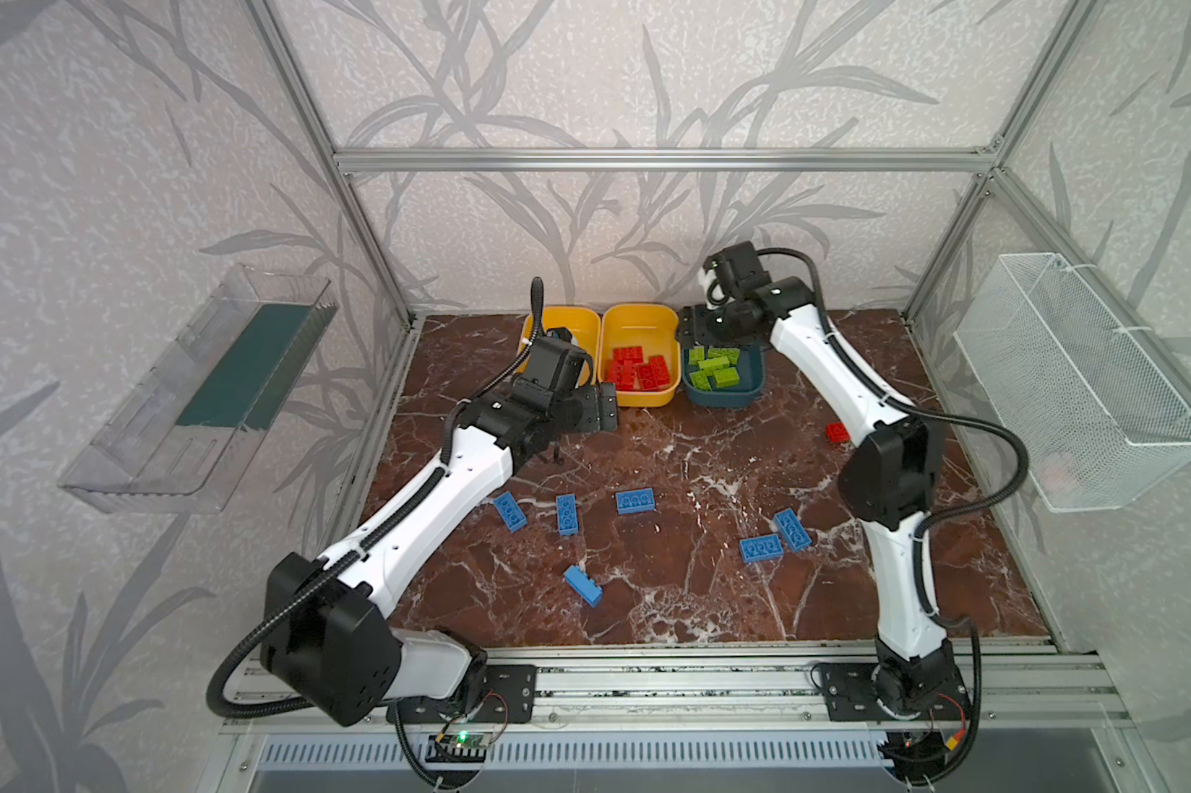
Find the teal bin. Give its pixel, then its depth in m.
(738, 396), 1.080 m
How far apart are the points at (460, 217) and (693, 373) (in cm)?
57.1
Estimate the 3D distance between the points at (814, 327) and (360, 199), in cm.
87.6
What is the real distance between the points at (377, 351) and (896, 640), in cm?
108.7
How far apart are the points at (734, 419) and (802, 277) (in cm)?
42.2
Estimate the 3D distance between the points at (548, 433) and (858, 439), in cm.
33.9
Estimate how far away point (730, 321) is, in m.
0.77
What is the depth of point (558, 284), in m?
1.22
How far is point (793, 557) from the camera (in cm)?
87.7
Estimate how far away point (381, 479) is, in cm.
96.9
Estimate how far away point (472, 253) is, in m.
1.14
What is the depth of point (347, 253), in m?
1.04
